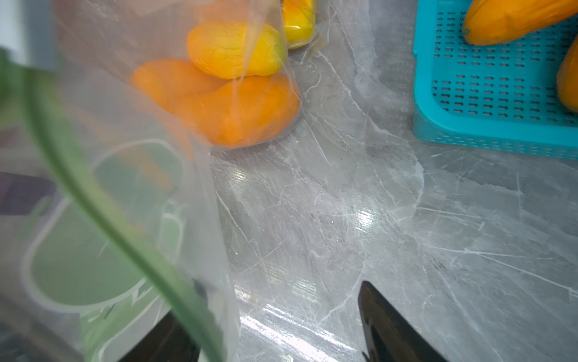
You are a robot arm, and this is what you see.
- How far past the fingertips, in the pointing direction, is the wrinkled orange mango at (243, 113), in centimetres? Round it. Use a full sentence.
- Ignoring sideways offset, the wrinkled orange mango at (243, 113) is ahead of the fingertips along the gripper's pointing direction by 17 centimetres.
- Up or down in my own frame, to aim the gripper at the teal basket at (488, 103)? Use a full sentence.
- For pointing at the teal basket at (488, 103), the required vertical shift in the tool frame is up.
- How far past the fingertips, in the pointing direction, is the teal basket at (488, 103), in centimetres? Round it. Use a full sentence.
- Ignoring sideways offset, the teal basket at (488, 103) is ahead of the fingertips along the gripper's pointing direction by 20 centimetres.
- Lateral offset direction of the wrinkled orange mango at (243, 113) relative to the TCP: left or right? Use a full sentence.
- Aligning the TCP with the wrinkled orange mango at (243, 113) requires a shift to the left.
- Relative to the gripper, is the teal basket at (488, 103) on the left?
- no
